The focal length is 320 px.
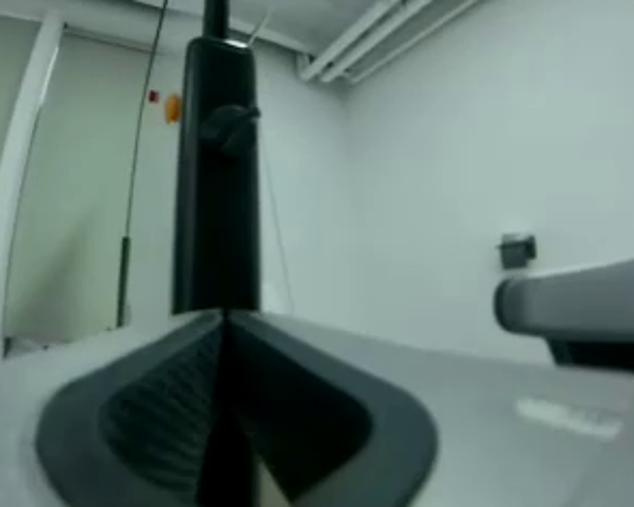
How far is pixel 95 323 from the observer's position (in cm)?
143.2

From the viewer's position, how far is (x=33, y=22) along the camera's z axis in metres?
1.073

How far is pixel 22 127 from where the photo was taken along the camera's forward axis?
43.24 inches

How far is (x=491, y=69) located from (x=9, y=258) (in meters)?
2.711

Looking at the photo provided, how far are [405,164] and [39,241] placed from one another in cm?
216.7

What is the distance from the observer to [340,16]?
6.356 feet

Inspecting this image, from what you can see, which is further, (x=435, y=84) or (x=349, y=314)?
(x=349, y=314)

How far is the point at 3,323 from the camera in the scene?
1141mm

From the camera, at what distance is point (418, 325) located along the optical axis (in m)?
2.009

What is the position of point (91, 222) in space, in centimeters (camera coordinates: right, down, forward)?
(-114.9, -10.4, 141.5)

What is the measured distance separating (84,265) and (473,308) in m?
1.996

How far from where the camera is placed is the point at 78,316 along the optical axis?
1381mm

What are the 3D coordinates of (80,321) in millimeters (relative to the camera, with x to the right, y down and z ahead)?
(-1137, 417, 1387)

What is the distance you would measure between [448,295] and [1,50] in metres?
2.912

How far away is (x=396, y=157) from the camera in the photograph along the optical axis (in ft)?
6.934

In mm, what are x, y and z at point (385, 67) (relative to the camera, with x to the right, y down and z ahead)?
(560, -1273, 2120)

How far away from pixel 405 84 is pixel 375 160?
1.794ft

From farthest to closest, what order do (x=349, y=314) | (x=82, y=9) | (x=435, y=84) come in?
(x=349, y=314)
(x=435, y=84)
(x=82, y=9)

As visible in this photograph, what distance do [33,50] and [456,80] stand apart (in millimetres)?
2501

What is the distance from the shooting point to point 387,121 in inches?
84.38

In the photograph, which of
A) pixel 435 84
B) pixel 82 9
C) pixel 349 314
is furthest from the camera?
pixel 349 314

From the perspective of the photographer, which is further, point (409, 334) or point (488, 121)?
point (409, 334)
